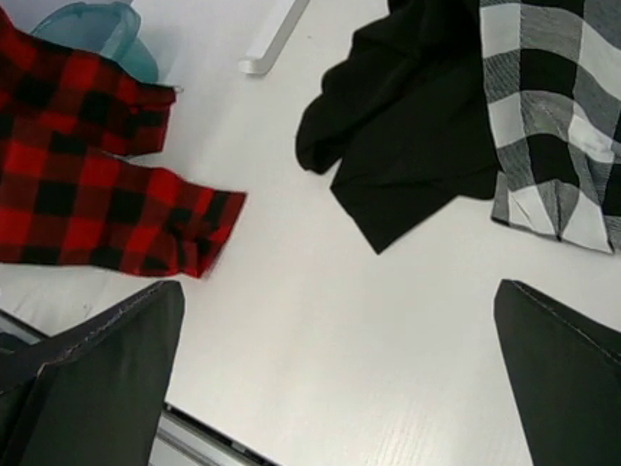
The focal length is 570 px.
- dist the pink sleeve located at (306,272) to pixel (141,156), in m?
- There isn't a pink sleeve in this view.
- Where in the image do you see the teal container, and how far from the camera (in m)?
- (92,25), 0.822 m
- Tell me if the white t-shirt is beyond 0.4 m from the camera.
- No white t-shirt in view, so I can't say.
